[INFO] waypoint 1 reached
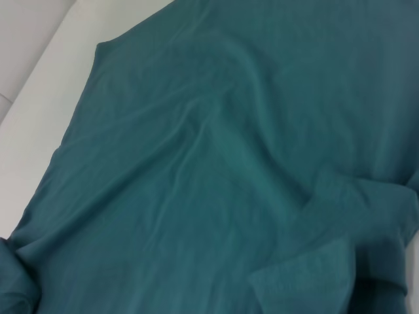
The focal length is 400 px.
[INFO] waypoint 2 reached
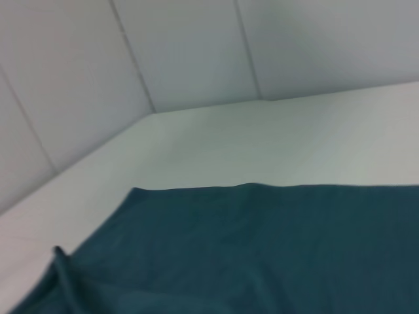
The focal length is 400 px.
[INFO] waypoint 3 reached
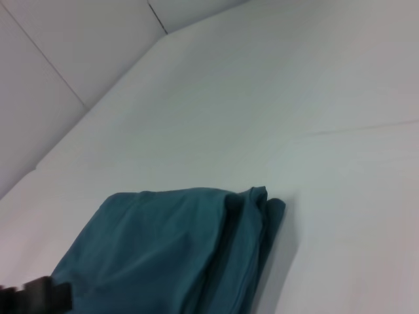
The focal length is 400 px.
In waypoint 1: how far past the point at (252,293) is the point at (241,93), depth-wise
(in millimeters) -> 134 millimeters
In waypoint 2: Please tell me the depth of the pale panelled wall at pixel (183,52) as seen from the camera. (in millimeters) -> 1072 millimeters
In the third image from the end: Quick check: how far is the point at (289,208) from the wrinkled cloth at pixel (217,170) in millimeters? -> 93 millimeters
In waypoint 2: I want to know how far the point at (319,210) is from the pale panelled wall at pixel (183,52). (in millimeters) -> 703 millimeters
